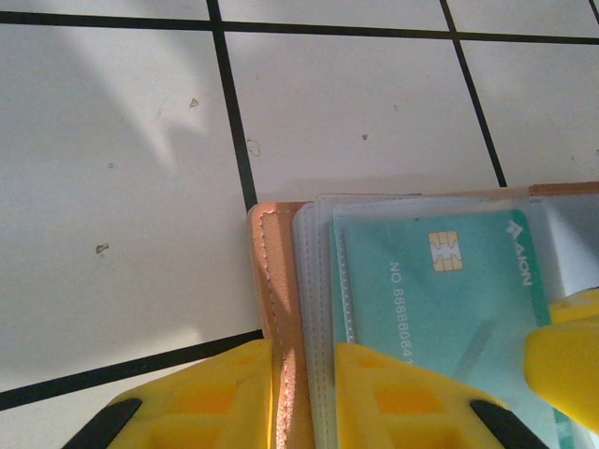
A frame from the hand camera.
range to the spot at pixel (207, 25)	12.0 cm
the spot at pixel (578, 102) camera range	16.9 cm
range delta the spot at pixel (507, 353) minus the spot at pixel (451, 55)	-4.7 cm
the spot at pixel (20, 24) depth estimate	10.3 cm
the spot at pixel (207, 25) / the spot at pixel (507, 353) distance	13.6 cm
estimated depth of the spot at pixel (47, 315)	8.9 cm
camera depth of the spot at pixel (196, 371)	7.3 cm
